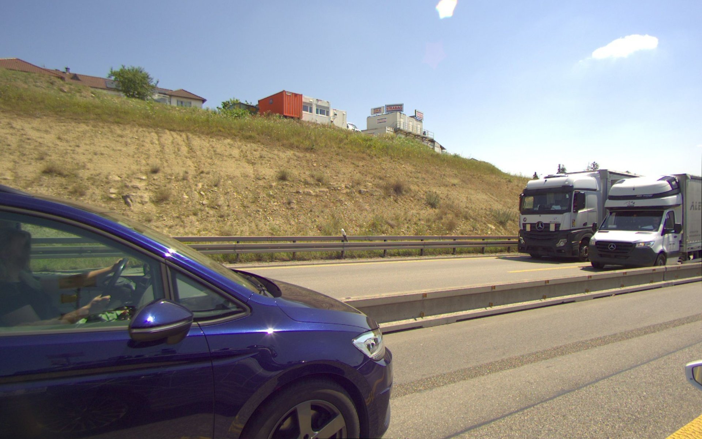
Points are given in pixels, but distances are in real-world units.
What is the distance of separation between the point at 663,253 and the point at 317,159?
1901cm

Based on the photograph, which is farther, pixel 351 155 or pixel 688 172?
pixel 351 155

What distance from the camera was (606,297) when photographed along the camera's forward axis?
7.47 metres

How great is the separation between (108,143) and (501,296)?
787 inches

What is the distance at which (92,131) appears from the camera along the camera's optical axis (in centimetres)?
1877

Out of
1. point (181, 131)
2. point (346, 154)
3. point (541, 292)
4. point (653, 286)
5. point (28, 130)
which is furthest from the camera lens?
point (346, 154)

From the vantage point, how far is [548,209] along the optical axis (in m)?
16.0

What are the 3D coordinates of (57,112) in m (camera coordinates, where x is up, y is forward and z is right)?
(5.62, 19.18, -15.80)

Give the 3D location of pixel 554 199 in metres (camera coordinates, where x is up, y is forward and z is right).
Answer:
(1.04, 17.16, 9.58)

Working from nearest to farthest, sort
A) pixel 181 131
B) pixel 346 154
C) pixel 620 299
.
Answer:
pixel 620 299
pixel 181 131
pixel 346 154

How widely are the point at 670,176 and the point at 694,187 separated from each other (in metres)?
1.06

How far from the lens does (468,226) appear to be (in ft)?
78.2

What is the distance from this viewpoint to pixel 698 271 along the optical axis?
1091 cm

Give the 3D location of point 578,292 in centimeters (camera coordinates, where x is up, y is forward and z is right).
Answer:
(-138, 741, 464)

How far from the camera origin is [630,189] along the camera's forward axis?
13.3 meters

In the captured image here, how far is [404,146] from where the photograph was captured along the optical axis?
32.5 metres

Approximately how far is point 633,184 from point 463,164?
21.5 m

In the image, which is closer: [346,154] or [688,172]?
[688,172]

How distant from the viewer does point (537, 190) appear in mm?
16593

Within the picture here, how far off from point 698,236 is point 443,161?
21335 millimetres

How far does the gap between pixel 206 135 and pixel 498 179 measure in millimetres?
26039

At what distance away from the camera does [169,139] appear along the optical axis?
20.8 meters
